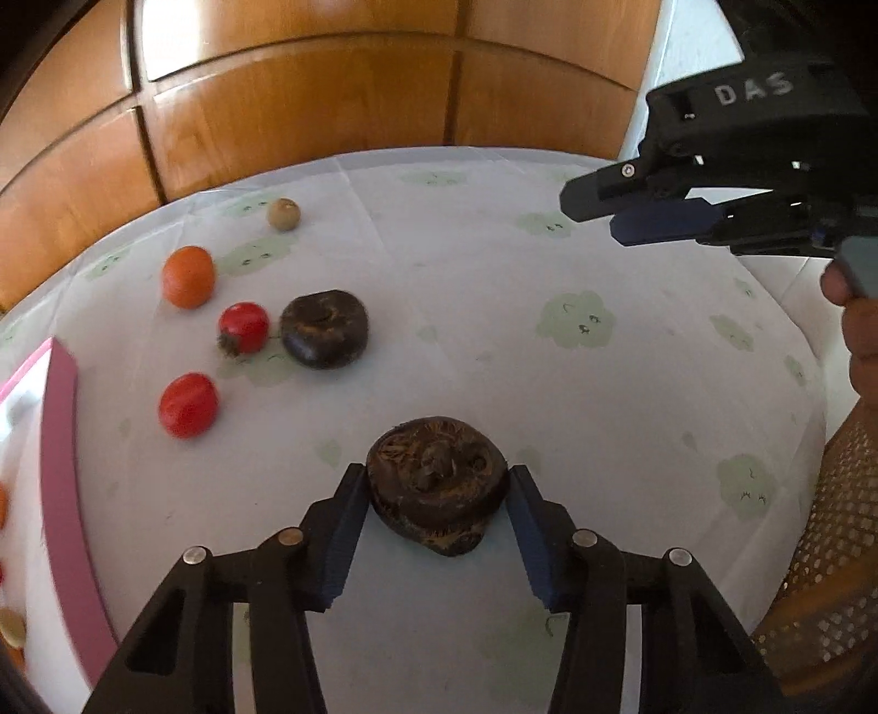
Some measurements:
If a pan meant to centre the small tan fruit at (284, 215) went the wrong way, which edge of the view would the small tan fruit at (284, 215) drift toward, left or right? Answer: left
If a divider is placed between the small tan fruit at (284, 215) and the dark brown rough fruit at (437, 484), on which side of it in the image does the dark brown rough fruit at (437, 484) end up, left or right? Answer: right
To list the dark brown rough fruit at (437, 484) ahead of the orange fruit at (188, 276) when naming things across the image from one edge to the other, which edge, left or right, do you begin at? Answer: right
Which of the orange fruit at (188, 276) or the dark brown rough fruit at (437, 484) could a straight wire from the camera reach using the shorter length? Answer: the dark brown rough fruit
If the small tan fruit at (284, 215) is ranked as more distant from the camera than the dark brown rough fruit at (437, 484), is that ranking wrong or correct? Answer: correct
